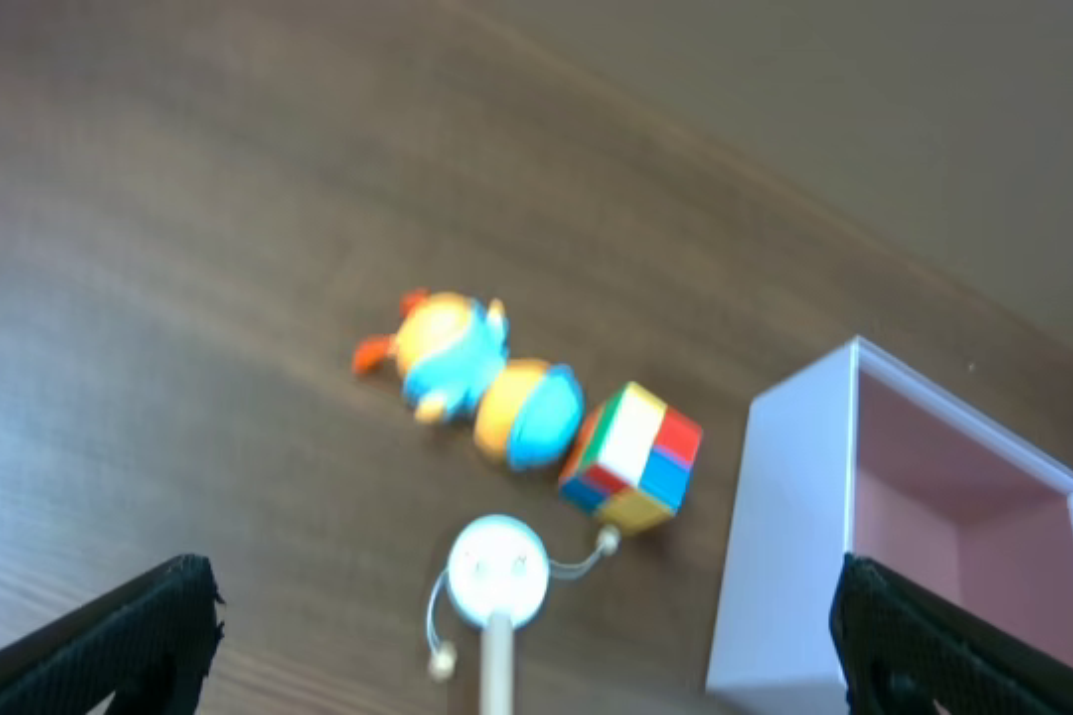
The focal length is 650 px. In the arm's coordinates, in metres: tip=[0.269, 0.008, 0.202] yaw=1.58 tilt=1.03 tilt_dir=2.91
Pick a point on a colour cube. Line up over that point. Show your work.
Colour cube: at (626, 473)
Going straight down, the gripper lands at: (329, 677)
Offset right in the picture ≈ 0.121 m
Offset up in the picture ≈ 0.092 m
Picture right, in the arm's axes = (cos(yaw), sin(yaw)) = (cos(1.58), sin(1.58)) = (-0.009, 1.000)
Picture up, in the arm's axes = (-sin(yaw), cos(yaw)) = (-1.000, -0.009)
Move = offset right × picture right + offset up × picture up = 0.121 × (-0.009, 1.000) + 0.092 × (-1.000, -0.009) = (-0.093, 0.120) m
New position = tip + move = (0.269, 0.008) + (-0.093, 0.120) = (0.176, 0.128) m
Length of the move = √((-0.093)² + 0.120²) = 0.152 m
Lined up before the move (within 0.02 m)? 0.152 ≥ 0.02, so no
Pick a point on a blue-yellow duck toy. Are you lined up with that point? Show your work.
Blue-yellow duck toy: at (519, 396)
Going straight down, the gripper lands at: (329, 677)
Offset right in the picture ≈ 0.066 m
Offset up in the picture ≈ 0.125 m
Picture right, in the arm's axes = (cos(yaw), sin(yaw)) = (cos(1.58), sin(1.58)) = (-0.009, 1.000)
Picture up, in the arm's axes = (-sin(yaw), cos(yaw)) = (-1.000, -0.009)
Move = offset right × picture right + offset up × picture up = 0.066 × (-0.009, 1.000) + 0.125 × (-1.000, -0.009) = (-0.126, 0.065) m
New position = tip + move = (0.269, 0.008) + (-0.126, 0.065) = (0.143, 0.073) m
Length of the move = √((-0.126)² + 0.065²) = 0.142 m
Lined up (within 0.02 m)? 0.142 ≥ 0.02, so no
